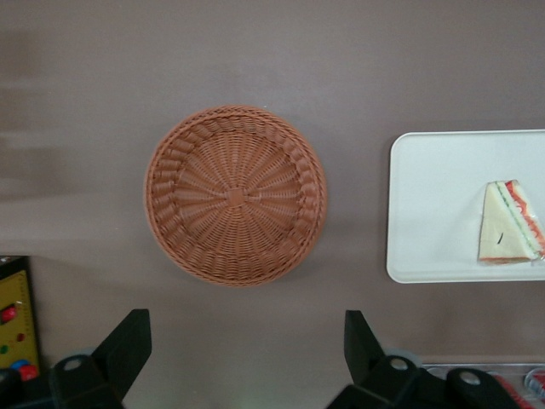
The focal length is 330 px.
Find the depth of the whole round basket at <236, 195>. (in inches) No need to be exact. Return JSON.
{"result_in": 22}
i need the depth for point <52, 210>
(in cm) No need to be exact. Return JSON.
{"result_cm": 59}
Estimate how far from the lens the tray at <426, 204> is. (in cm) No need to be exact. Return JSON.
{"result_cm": 57}
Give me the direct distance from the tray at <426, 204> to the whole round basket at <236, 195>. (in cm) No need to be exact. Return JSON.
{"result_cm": 33}
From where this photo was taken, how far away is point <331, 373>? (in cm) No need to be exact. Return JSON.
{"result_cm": 64}
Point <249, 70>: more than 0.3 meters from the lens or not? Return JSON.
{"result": true}
